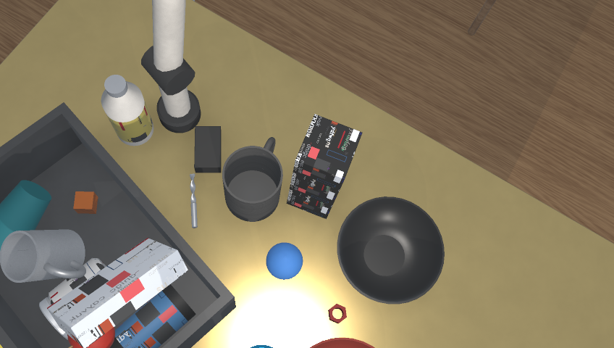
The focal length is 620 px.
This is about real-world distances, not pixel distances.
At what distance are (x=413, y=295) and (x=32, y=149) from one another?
61.0 cm

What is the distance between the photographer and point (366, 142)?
105.7 cm

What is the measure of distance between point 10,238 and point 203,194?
29.5 centimetres

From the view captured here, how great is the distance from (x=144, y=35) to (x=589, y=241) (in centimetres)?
83.8

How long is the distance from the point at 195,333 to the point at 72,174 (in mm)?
347

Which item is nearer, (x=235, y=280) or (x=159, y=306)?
(x=159, y=306)

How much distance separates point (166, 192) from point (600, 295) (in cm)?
72.5

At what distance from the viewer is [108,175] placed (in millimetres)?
996

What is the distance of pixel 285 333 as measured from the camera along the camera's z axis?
944 millimetres

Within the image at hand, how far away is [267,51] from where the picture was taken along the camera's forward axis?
109.7cm

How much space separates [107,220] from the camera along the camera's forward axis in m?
0.973

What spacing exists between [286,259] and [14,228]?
393 millimetres

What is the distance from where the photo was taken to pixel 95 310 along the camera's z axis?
0.753 metres

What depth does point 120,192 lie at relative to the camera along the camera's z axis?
3.244 ft

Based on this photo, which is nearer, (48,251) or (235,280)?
(48,251)

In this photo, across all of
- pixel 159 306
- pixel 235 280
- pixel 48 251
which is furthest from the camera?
pixel 235 280

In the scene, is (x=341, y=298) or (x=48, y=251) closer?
(x=48, y=251)

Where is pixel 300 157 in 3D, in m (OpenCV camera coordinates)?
(-0.008, -0.021, 0.815)

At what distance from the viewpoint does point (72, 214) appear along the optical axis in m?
0.971

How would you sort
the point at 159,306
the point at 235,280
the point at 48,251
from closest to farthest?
the point at 48,251 < the point at 159,306 < the point at 235,280

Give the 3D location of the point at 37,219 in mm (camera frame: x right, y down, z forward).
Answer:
(-395, 66, 905)

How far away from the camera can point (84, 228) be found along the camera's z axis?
0.965 meters

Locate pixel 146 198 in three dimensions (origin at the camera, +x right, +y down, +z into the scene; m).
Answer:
(-0.226, 0.034, 0.870)
